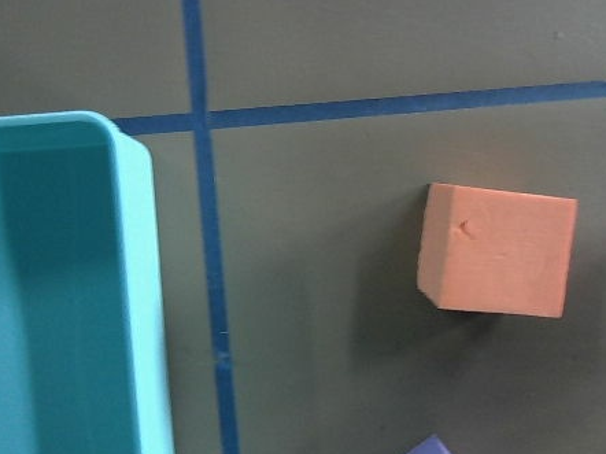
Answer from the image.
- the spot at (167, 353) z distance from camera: 14 in.
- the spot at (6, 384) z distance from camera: 14 in.
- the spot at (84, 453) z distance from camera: 15 in.
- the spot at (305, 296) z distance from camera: 14 in.
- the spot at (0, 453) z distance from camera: 15 in.
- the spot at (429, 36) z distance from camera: 14 in.
